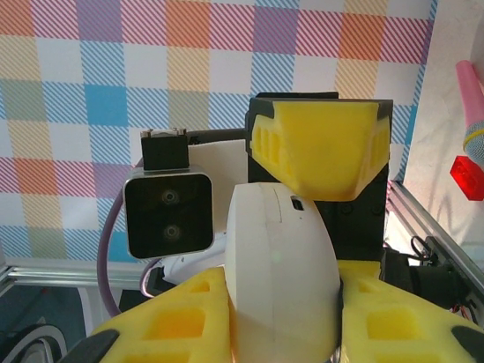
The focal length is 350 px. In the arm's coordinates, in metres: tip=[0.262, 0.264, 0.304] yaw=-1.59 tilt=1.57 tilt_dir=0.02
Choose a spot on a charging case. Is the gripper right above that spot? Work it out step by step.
Charging case: pixel (280, 255)
Going straight down, the gripper lands: right of the picture
Error right in the picture ~ 0.017 m (measured parallel to the ground, though from here the point appears left of the landing spot)
Error up in the picture ~ -0.006 m
Picture right, in the arm's axes = (cos(yaw), sin(yaw)) = (cos(-1.59), sin(-1.59)) = (-0.019, -1.000)
Picture up, in the arm's axes = (-sin(yaw), cos(yaw)) = (1.000, -0.019)
Move = error right * picture right + error up * picture up = 0.017 * (-0.019, -1.000) + (-0.006) * (1.000, -0.019) = (-0.006, -0.017) m
Goal = tip + move = (0.262, 0.264) + (-0.006, -0.017) = (0.256, 0.247) m
Distance to move = sqrt((-0.006)**2 + (-0.017)**2) = 0.018 m
Lined up (within 0.02 m)? 0.018 < 0.02, so yes
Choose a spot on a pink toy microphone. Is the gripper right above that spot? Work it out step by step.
Pink toy microphone: pixel (480, 123)
Going straight down, the gripper lands: right of the picture
Error right in the picture ~ -0.059 m
Error up in the picture ~ 0.327 m
Picture right, in the arm's axes = (cos(yaw), sin(yaw)) = (cos(-1.59), sin(-1.59)) = (-0.019, -1.000)
Picture up, in the arm's axes = (-sin(yaw), cos(yaw)) = (1.000, -0.019)
Move = error right * picture right + error up * picture up = -0.059 * (-0.019, -1.000) + 0.327 * (1.000, -0.019) = (0.328, 0.053) m
Goal = tip + move = (0.262, 0.264) + (0.328, 0.053) = (0.590, 0.317) m
Distance to move = sqrt(0.328**2 + 0.053**2) = 0.332 m
Lined up (within 0.02 m)? 0.332 >= 0.02, so no
